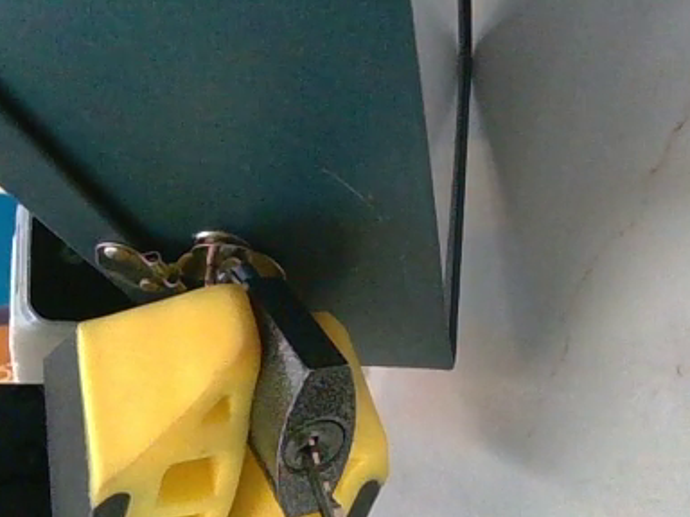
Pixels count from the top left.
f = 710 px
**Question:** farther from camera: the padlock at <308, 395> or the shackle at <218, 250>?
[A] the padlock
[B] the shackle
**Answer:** B

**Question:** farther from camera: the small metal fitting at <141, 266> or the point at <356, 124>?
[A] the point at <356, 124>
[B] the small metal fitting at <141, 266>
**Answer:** B

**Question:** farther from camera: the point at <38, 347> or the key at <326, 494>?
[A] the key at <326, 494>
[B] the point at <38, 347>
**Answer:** B

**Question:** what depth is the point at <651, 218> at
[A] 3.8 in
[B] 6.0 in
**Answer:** B

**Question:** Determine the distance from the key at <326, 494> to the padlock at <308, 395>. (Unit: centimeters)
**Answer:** 2.1 cm

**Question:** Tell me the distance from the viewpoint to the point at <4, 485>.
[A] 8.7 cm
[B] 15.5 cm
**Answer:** B

